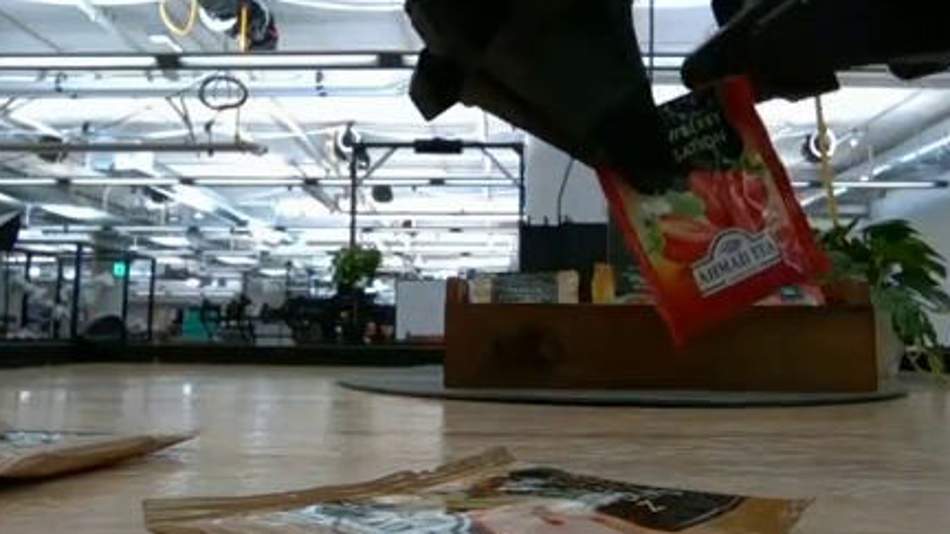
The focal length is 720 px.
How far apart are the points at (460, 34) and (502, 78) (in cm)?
3.3
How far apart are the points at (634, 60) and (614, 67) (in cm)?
0.7
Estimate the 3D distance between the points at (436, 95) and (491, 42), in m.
0.080
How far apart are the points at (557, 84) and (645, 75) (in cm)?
3.2
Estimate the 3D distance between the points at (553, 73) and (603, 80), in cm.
1.9
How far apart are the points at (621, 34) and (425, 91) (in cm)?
9.5
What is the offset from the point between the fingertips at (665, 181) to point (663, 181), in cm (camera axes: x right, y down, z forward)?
-0.2, 0.1, -0.5
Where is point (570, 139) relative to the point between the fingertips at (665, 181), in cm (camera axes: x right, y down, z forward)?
-3.2, -1.4, -0.2
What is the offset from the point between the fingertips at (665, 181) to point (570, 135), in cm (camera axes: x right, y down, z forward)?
-3.2, -1.5, -0.2
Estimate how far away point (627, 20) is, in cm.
22.4
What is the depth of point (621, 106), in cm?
22.9
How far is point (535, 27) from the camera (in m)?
0.213
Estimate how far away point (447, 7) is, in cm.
25.0
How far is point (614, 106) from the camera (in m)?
0.228
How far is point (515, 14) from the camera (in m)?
0.200
